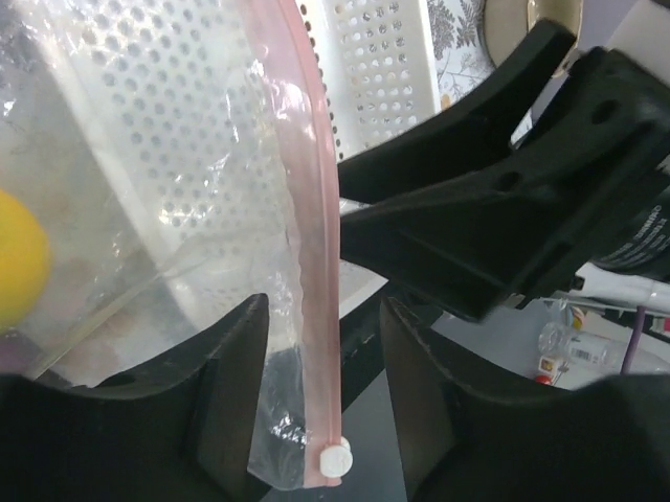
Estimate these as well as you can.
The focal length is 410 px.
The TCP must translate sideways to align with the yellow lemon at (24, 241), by 0.132 metres left.
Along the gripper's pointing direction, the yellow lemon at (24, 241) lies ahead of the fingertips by 0.036 metres.
